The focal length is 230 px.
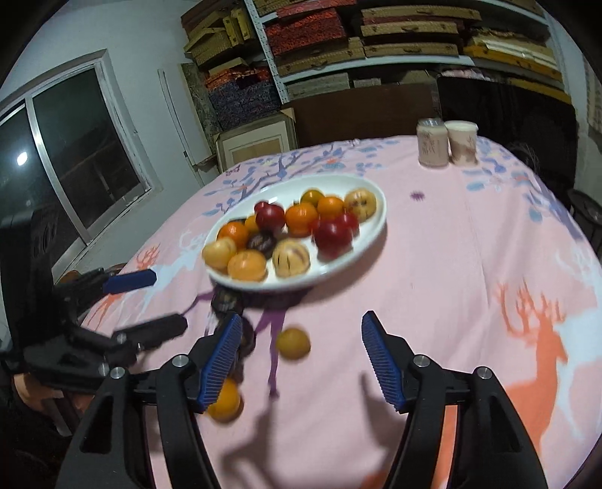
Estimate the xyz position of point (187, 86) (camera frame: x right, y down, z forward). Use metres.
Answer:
(-0.835, -1.231, 1.180)

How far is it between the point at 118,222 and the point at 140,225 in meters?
0.150

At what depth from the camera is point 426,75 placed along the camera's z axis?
86.0 cm

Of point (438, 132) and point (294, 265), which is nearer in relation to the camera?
point (294, 265)

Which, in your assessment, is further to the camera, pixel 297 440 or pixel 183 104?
pixel 183 104

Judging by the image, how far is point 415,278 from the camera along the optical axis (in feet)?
0.693

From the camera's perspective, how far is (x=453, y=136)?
33.2cm

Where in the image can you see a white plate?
[373, 222]

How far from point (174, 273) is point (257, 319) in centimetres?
19.6

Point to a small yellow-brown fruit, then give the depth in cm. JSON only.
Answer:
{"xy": [292, 343], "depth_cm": 17.9}

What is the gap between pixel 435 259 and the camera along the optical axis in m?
0.220

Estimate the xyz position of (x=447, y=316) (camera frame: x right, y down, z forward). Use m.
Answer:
(0.125, 0.052, 0.167)

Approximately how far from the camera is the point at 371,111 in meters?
1.068

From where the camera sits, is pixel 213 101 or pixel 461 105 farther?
pixel 213 101

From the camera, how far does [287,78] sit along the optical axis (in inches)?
43.49

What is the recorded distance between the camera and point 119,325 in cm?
27.8

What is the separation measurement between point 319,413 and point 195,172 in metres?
1.694

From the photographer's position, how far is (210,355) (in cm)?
8.0

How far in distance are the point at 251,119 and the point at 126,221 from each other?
3.555 ft
